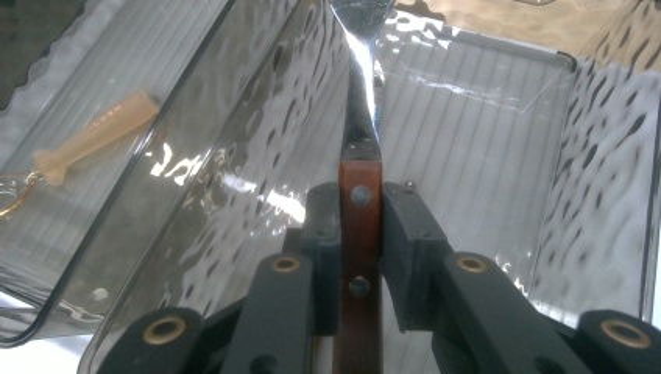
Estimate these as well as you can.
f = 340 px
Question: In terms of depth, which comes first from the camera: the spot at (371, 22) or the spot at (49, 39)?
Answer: The spot at (371, 22) is nearer the lens.

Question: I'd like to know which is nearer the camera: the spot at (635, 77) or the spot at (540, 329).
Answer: Should be the spot at (540, 329).

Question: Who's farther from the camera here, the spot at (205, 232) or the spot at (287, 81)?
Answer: The spot at (287, 81), I'd say.

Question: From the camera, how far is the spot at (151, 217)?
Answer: Roughly 5.8 inches from the viewpoint.

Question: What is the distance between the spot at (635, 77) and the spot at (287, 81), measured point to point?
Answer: Somewhere around 6.2 inches.

